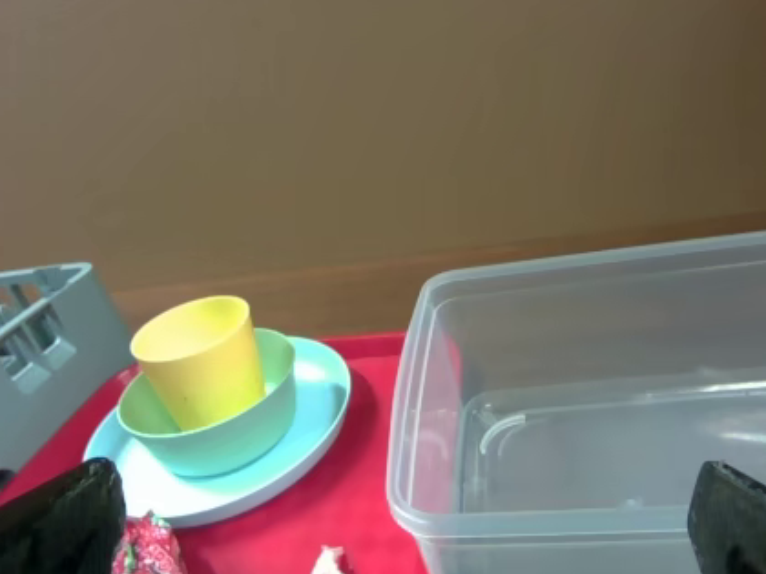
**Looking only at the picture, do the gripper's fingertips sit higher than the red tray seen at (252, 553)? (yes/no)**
Yes

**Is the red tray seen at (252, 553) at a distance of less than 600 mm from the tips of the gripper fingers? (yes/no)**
Yes

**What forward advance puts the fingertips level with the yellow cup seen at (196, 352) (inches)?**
8.6 in

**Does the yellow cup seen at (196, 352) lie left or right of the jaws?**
Left

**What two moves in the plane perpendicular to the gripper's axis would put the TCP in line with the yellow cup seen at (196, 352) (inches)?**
4.8 in to the left, 4.4 in down

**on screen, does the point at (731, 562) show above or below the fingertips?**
Below

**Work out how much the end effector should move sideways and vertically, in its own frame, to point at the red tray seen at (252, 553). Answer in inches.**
3.3 in to the left, 7.8 in down

